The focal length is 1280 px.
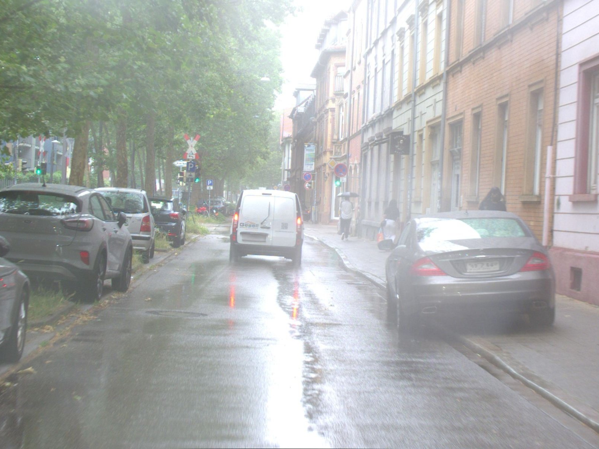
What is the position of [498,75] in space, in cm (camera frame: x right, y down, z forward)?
(416, -311, 2685)

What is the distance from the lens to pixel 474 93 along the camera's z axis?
29.9 metres

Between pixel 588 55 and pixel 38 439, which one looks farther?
pixel 588 55

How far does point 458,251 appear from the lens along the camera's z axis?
567 inches

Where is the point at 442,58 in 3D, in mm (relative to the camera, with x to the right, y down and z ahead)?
(3931, -4541, 35310)

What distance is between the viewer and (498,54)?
2699 cm

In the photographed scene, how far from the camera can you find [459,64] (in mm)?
32085

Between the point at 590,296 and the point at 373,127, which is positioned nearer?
the point at 590,296

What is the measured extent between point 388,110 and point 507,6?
24.1 m

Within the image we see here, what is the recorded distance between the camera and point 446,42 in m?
35.0

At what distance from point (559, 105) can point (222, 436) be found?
14360mm

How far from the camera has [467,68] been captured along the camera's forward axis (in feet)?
101

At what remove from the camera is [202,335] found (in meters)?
13.7

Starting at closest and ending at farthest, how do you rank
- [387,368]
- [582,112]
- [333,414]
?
[333,414]
[387,368]
[582,112]

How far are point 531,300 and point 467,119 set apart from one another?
666 inches

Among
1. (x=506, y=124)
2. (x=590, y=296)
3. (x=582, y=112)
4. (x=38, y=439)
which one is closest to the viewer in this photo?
(x=38, y=439)

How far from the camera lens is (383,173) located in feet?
168

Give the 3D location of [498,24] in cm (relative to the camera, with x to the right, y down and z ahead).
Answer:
(421, -419, 2715)

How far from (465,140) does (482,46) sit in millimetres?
3479

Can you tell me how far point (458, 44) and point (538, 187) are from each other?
1033cm

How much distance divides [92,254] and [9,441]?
8655mm

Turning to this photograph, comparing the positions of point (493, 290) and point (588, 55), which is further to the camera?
point (588, 55)

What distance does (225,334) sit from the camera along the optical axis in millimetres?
14361
